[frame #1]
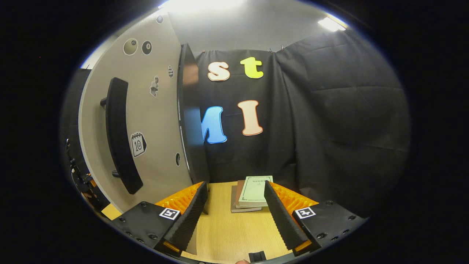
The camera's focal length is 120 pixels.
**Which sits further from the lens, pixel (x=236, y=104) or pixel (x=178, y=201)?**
pixel (x=236, y=104)

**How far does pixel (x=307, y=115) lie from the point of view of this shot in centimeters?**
70.5

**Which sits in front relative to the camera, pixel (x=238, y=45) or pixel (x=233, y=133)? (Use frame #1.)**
pixel (x=233, y=133)

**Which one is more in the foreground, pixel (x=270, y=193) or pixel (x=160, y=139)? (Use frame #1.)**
pixel (x=270, y=193)

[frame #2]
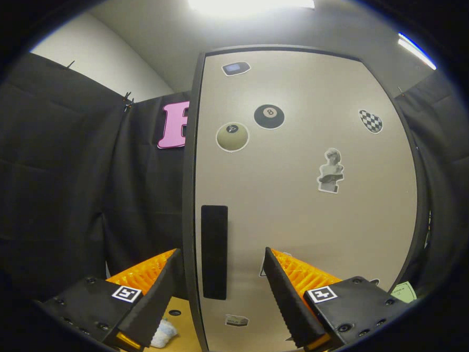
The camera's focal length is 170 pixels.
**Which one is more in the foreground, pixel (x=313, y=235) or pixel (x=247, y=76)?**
pixel (x=313, y=235)

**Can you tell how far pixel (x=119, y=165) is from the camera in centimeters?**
68.9

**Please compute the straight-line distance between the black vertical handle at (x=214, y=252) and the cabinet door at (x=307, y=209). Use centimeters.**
12.8

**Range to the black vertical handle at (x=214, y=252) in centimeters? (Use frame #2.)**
17.3

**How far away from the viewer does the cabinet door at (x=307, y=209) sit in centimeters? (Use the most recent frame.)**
19.4

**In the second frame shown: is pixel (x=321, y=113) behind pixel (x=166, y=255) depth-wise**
yep

